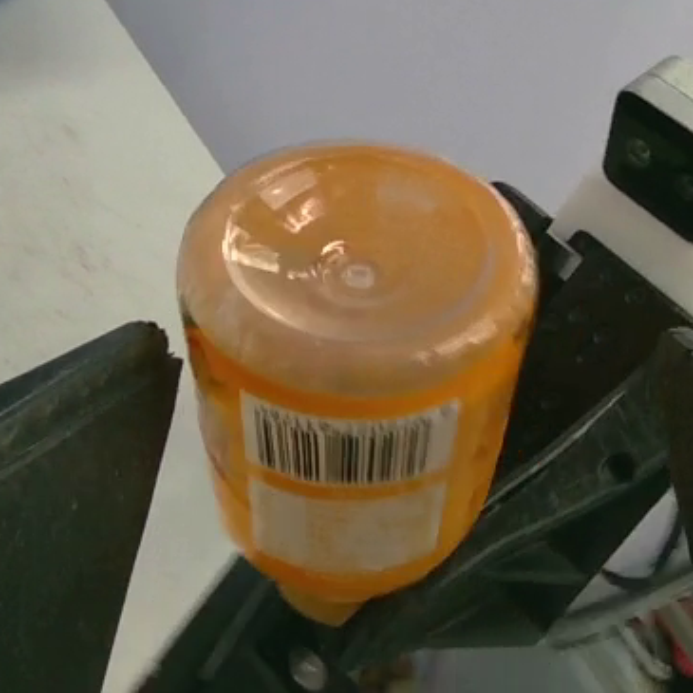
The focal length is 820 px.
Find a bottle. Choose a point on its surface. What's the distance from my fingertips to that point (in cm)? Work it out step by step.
Where the fingertips would meet: pixel (409, 341), depth ≈ 14.9 cm
Bottle: pixel (355, 251), depth ≈ 12.8 cm
Ahead = object depth − fingertip depth = 12.8 − 14.9 = -2.1 cm
Right of the fingertips ≈ -0.8 cm
Down from the fingertips ≈ -1.6 cm
Straight-line distance = √(ahead² + right² + down²) = √((-2.1)² + (-0.8)² + (-1.6)²) = 2.8 cm
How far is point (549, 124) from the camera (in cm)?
79.5
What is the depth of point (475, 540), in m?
0.198
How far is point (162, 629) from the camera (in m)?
0.461
